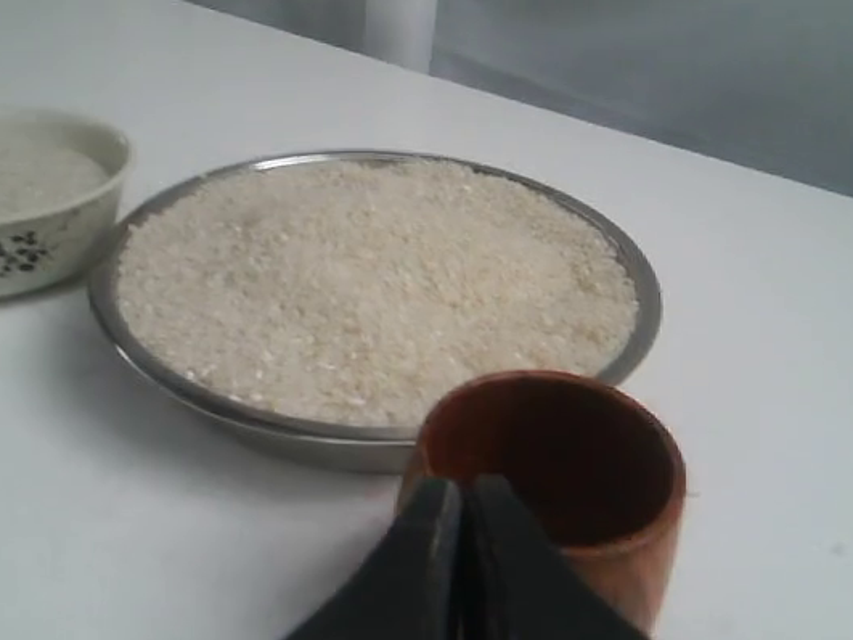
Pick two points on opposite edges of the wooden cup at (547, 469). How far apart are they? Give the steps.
True span ≈ 6.5 cm
Edge pixels: (431, 413), (677, 533)
Apparent span = √((677 − 431)² + (533 − 413)²) = 274 px
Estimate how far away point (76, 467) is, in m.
0.279
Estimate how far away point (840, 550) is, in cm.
28.5
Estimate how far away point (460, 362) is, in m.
0.297
